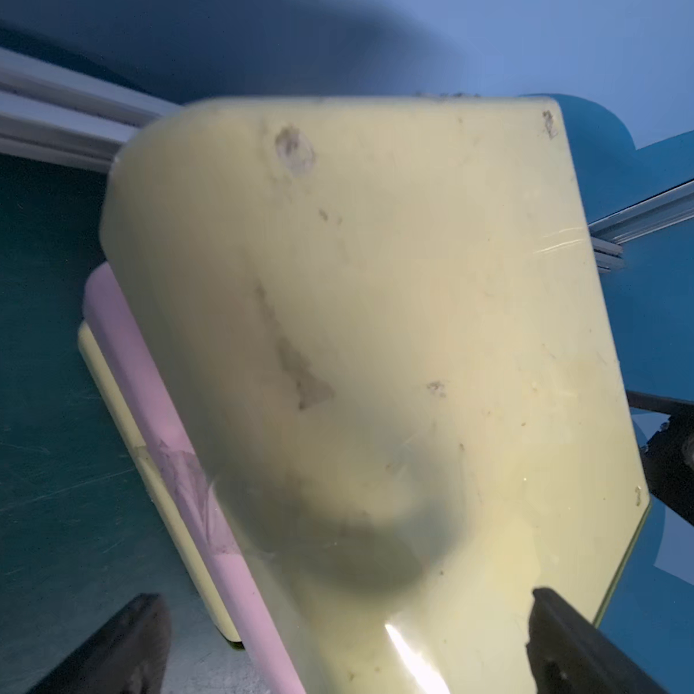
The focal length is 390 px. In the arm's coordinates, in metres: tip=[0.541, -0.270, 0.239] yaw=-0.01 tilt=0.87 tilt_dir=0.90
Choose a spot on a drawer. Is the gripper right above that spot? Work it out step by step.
Drawer: pixel (371, 313)
Going straight down, the gripper lands at: (351, 575)
Error right in the image ≈ 0.000 m
Error up in the image ≈ 0.060 m
Image right, in the arm's axes = (cos(yaw), sin(yaw)) = (cos(-0.01), sin(-0.01)) = (1.000, -0.010)
Image up, in the arm's axes = (-sin(yaw), cos(yaw)) = (0.010, 1.000)
Move = error right × image right + error up × image up = 0.000 × (1.000, -0.010) + 0.060 × (0.010, 1.000) = (0.001, 0.060) m
Target = tip + move = (0.541, -0.270) + (0.001, 0.060) = (0.542, -0.210) m
Distance to move = √(0.001² + 0.060²) = 0.060 m
Lined up (within 0.02 m)? 0.060 ≥ 0.02, so no
